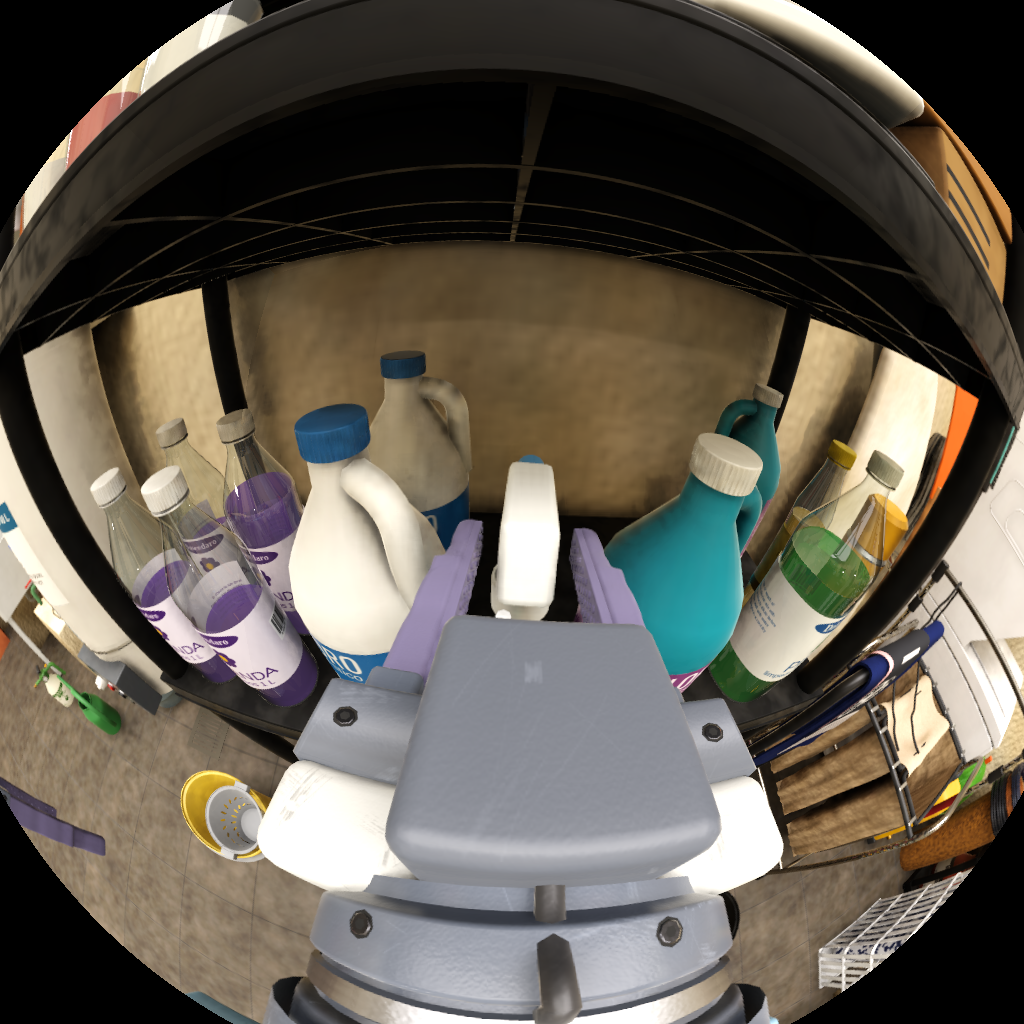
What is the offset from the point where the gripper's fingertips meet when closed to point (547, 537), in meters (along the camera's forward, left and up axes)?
(-0.031, -0.007, 0.004)

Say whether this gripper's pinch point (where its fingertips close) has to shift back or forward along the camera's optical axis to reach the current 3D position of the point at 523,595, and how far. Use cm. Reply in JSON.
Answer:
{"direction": "back", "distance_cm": 3.1}

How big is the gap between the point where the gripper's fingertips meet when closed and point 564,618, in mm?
289

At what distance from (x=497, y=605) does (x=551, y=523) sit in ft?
0.196

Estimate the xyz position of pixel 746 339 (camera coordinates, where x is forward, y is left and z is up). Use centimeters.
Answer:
(41.8, -36.7, 27.0)

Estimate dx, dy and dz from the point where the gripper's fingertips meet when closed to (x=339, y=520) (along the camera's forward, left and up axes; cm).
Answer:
(1.3, 10.4, 0.9)

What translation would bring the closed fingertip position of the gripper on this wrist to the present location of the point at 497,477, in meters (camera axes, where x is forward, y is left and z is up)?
(0.404, 0.031, 0.070)

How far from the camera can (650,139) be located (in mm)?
79

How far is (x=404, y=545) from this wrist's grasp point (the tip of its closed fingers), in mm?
64

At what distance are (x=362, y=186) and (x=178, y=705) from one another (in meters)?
1.925

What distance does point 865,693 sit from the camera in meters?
0.302

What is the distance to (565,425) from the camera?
0.518 metres

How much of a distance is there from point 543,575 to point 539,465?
0.231ft

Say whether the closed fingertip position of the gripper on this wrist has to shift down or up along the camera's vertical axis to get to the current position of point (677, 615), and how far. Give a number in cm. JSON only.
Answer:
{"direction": "down", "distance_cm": 4.8}

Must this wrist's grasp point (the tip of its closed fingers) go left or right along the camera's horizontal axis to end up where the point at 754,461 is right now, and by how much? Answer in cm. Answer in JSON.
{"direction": "right", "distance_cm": 12.7}

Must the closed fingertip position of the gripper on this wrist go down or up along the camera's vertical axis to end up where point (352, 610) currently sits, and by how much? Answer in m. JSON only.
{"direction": "down", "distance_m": 0.044}

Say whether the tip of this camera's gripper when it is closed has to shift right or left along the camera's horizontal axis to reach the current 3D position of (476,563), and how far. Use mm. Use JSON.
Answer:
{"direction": "left", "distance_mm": 22}

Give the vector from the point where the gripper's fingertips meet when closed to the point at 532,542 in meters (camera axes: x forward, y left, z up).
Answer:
(-0.031, -0.001, 0.002)

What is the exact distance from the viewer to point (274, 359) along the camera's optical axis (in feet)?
1.394

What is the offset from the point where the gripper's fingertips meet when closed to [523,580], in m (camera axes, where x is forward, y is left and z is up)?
(-0.031, 0.003, -0.014)
